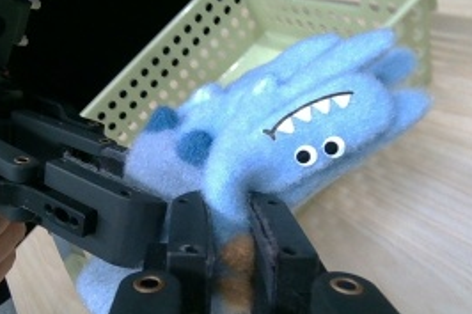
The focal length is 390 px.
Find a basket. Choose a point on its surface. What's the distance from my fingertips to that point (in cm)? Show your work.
Where the fingertips would meet: at (216, 215), depth ≈ 11.2 cm
Basket: at (247, 18), depth ≈ 40.2 cm
Ahead = object depth − fingertip depth = 40.2 − 11.2 = 29.0 cm
Right of the fingertips ≈ 5.6 cm
Down from the fingertips ≈ -18.9 cm
Distance = √(ahead² + right² + down²) = √(29.0² + 5.6² + (-18.9)²) = 35.1 cm
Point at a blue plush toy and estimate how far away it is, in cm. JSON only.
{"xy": [268, 135], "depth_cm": 9.5}
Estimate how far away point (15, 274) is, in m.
0.440
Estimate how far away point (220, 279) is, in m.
0.088
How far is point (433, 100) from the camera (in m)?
0.274
